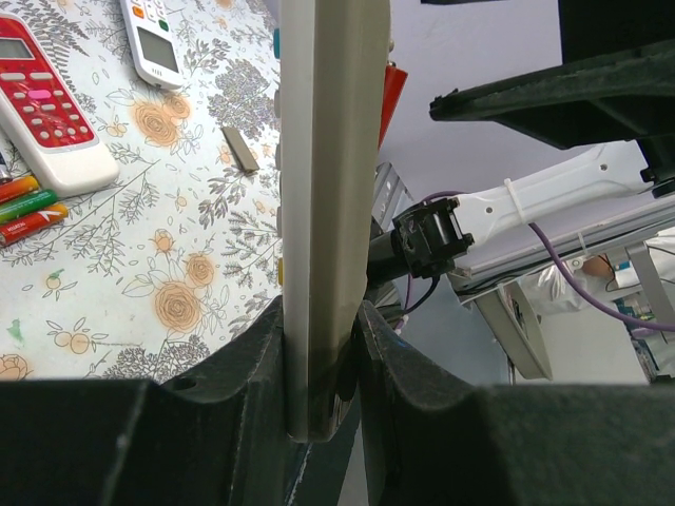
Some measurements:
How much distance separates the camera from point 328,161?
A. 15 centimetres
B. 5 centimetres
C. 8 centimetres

C.

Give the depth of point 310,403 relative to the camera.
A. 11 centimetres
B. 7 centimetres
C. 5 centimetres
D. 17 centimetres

A.

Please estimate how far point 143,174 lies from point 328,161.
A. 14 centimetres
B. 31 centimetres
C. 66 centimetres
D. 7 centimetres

B.

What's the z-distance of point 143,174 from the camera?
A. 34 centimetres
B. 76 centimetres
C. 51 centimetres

A.

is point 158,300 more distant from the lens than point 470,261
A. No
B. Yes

A.

